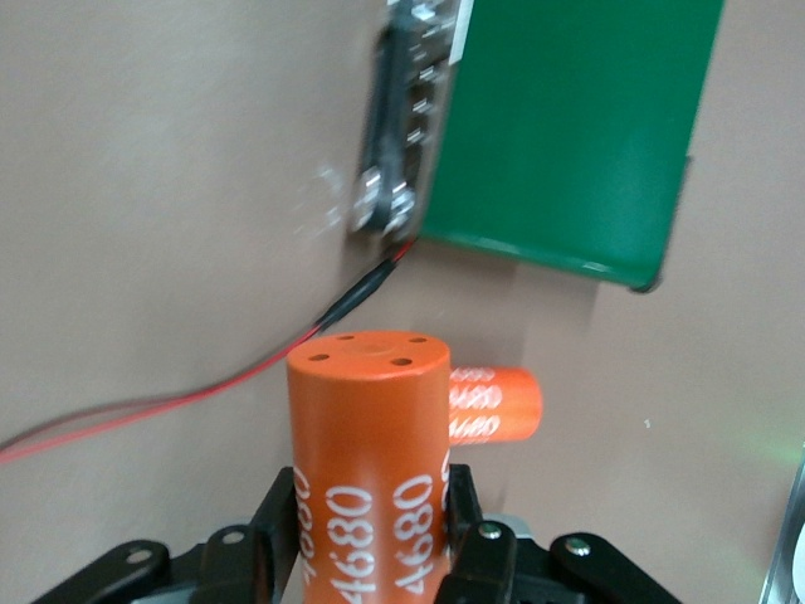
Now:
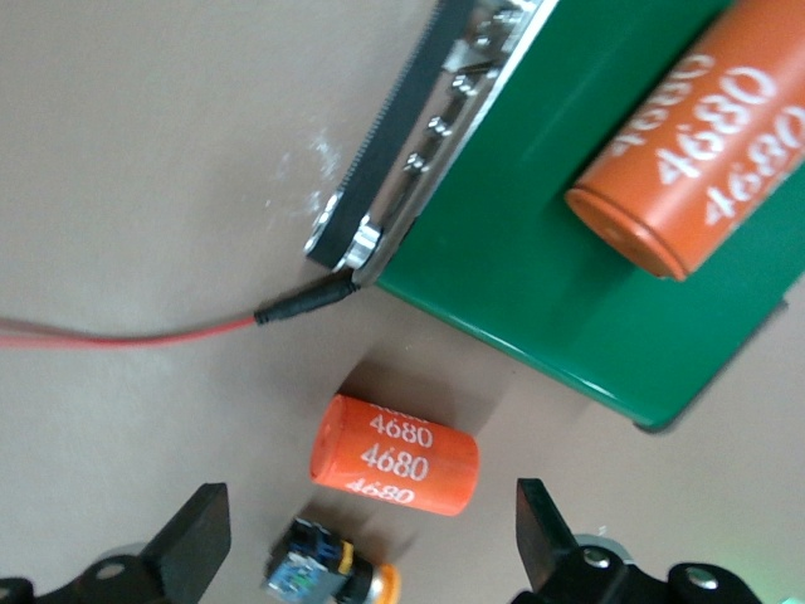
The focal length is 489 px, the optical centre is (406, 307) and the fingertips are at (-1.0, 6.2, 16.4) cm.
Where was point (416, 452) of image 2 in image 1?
[487, 382]
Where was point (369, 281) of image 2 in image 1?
[414, 235]
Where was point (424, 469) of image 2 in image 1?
[498, 394]
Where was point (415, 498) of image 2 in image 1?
[499, 424]
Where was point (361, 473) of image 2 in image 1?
[452, 415]
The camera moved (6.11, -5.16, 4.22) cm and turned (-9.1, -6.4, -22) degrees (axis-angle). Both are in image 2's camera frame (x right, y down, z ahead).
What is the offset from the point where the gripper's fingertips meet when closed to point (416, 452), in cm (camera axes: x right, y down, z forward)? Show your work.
Same point in image 1: (487, 382)
Lens distortion: small
Without the rotation = (487, 382) rotated by (9.1, 6.4, 22) degrees = (522, 342)
Disparity in y = 342 - 452 = -110 px
Pixels from centre = 342 - 307 = 35 px
Depth = (focal length · move down - pixels from centre · move ahead) / disparity = (489 · (-5.16) - 35 · 4.22) / (-110) = (-2523.24 - 147.7) / (-110) = -2670.94 / (-110) = 24.3 cm
Right of the camera = (x - centre x) · depth / focal length = (416 - 406) · 24.3 / 489 = 0.5 cm
Down from the camera = (y - centre y) · depth / focal length = (452 - 307) · 24.3 / 489 = 7.2 cm
From the fingertips = (right, down, depth) - fingertips = (0.5, 7.2, 24.3) - (-1.0, 6.2, 16.4) = (1.5, 1.0, 7.9) cm
Is that point where the fingertips would close? no
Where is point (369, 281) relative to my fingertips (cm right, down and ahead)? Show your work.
Same point in image 1: (414, 235)
Lens distortion: small
Without the rotation = (414, 235) rotated by (9.1, 6.4, 22) degrees = (512, 173)
Disparity in x = 512 - 369 = 143 px
Pixels from centre = 512 - 406 = 106 px
Depth = (focal length · move right - pixels from centre · move ahead) / disparity = (489 · 6.11 - 106 · 4.22) / 143 = (2987.79 - 447.32) / 143 = 2540.47 / 143 = 17.8 cm
Right of the camera = (x - centre x) · depth / focal length = (369 - 406) · 17.8 / 489 = -1.3 cm
Down from the camera = (y - centre y) · depth / focal length = (281 - 307) · 17.8 / 489 = -0.9 cm
From the fingertips = (right, down, depth) - fingertips = (-1.3, -0.9, 17.8) - (-1.0, 6.2, 16.4) = (-0.3, -7.1, 1.4) cm
Is that point where the fingertips would close? no
